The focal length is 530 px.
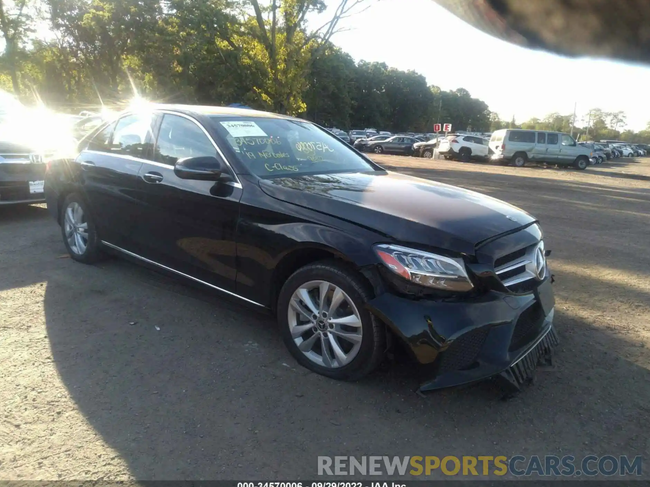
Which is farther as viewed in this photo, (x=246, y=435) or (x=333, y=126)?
(x=333, y=126)

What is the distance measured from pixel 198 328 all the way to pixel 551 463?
245 centimetres

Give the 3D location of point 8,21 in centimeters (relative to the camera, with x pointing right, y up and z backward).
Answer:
(-1599, 1121, -2689)

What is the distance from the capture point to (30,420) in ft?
8.96

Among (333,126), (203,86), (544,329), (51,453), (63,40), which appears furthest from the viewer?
(333,126)

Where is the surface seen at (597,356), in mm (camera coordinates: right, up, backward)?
(1842, -762, -3582)

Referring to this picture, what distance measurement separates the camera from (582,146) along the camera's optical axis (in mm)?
28256

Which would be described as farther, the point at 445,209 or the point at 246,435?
the point at 445,209

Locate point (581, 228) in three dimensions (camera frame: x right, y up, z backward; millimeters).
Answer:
(3911, 232, -8083)

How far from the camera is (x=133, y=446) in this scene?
8.31 feet

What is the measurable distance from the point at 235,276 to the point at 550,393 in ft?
6.95

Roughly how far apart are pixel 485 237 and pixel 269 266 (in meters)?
1.35

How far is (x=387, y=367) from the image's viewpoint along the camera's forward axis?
3336mm

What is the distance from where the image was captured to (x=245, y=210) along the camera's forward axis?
3.55 metres

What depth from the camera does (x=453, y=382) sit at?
2732mm

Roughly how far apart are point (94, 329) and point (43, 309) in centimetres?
64

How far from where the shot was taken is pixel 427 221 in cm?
302

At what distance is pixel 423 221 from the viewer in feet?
9.90

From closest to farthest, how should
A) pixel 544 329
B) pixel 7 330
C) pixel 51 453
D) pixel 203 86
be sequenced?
pixel 51 453 → pixel 544 329 → pixel 7 330 → pixel 203 86

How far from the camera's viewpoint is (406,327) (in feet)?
9.07

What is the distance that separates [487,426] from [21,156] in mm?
6562

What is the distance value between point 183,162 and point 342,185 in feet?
3.61

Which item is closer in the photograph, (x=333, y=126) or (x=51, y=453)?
(x=51, y=453)
